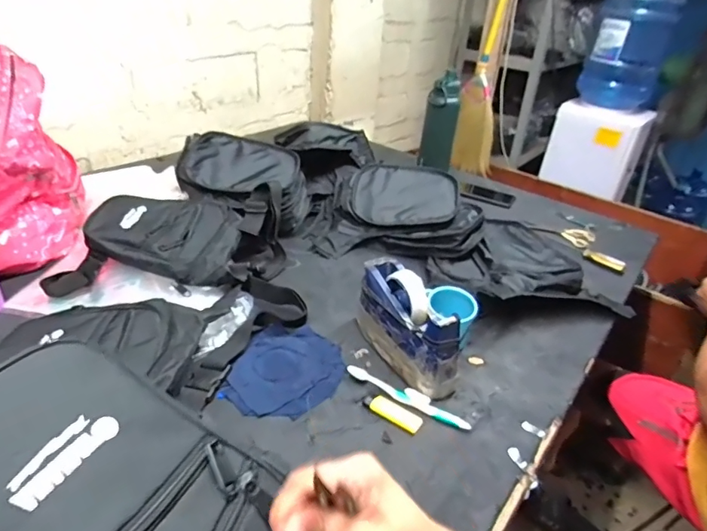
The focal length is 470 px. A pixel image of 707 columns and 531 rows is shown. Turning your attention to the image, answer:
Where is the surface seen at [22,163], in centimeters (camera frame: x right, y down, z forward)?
(-50.5, -15.6, 72.5)

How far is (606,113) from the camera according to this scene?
66.61 inches

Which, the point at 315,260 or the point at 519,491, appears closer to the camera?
the point at 519,491

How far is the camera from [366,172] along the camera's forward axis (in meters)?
1.04

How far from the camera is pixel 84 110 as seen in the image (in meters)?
1.19

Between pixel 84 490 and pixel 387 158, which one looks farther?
pixel 387 158

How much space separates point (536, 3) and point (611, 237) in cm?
144.7

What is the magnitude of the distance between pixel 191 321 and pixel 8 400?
16.13 inches

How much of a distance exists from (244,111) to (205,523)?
4.731 ft

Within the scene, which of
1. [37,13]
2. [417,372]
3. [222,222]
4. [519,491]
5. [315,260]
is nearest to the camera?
[519,491]

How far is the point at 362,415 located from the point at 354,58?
1434mm

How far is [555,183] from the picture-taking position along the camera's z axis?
6.474ft

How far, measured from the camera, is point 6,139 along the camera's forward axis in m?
0.70

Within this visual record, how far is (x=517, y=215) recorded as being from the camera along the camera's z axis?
1.25m

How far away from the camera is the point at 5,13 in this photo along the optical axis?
3.319ft

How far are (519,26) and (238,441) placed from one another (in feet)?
7.83

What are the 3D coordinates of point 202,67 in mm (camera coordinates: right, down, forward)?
(-439, -574, 1379)

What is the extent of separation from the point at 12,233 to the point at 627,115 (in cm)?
190.9

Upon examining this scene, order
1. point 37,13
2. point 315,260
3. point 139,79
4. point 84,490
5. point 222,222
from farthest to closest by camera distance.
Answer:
point 139,79 → point 37,13 → point 315,260 → point 222,222 → point 84,490

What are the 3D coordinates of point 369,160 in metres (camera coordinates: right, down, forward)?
(0.040, -0.258, 1.164)

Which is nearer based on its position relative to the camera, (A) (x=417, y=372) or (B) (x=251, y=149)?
(A) (x=417, y=372)

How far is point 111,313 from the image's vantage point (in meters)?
0.67

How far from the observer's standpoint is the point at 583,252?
3.427 feet
